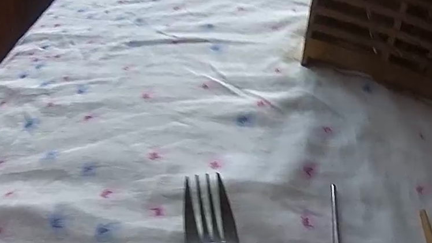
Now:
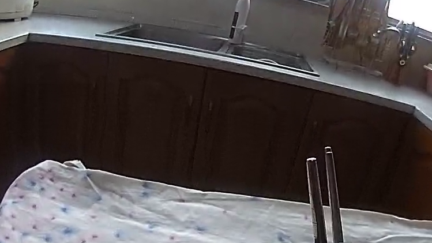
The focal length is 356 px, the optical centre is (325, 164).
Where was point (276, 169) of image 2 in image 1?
out of view
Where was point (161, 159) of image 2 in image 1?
out of view
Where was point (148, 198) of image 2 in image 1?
out of view
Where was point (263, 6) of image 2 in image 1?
out of view
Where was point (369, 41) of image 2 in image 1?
out of view
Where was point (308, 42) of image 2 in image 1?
out of view
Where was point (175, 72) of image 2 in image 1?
out of view
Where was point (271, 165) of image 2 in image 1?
out of view
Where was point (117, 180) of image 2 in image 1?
out of view
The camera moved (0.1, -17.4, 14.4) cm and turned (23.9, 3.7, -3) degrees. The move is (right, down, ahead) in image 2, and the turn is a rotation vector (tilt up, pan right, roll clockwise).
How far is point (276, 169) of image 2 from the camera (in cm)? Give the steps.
Same point in image 1: out of view, so can't triangulate
Depth ≈ 125.3 cm
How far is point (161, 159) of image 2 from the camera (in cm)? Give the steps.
Same point in image 1: out of view, so can't triangulate
Depth ≈ 114.8 cm
